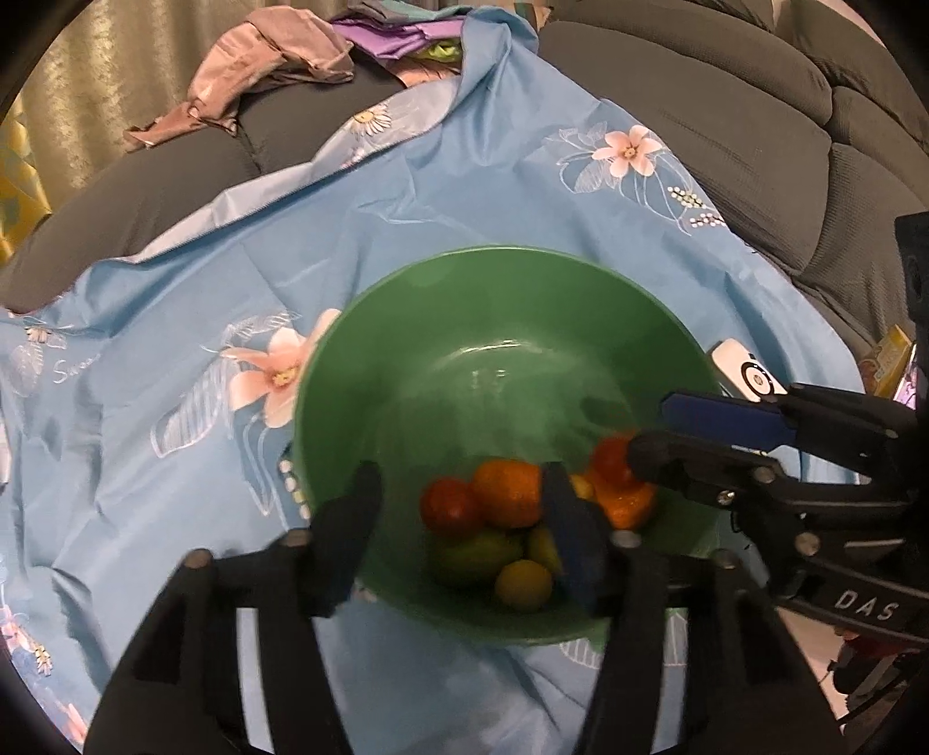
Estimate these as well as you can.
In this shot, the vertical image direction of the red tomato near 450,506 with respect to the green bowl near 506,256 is down.
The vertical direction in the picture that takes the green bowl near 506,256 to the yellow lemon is down.
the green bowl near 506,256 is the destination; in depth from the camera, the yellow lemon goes farther
